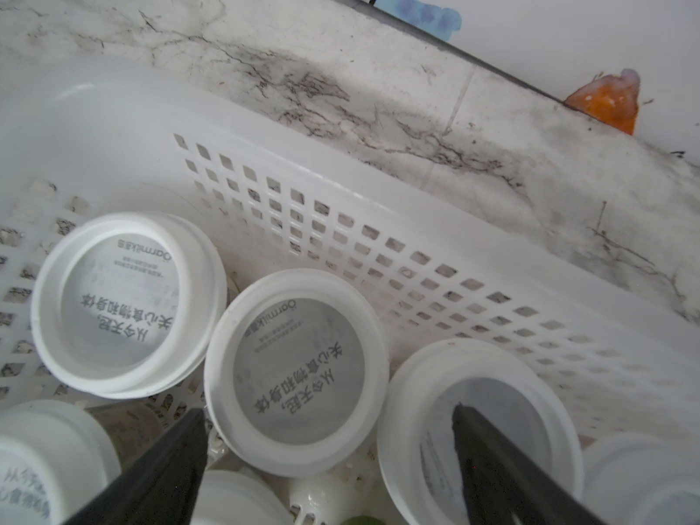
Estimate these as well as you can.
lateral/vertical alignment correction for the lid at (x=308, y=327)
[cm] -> 0.6 cm to the left, 1.8 cm up.
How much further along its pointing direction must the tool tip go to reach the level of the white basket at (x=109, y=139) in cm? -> 5.3 cm.
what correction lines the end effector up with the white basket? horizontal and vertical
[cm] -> 8.1 cm to the left, 7.7 cm up.
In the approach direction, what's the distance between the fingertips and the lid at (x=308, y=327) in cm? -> 2.6 cm.
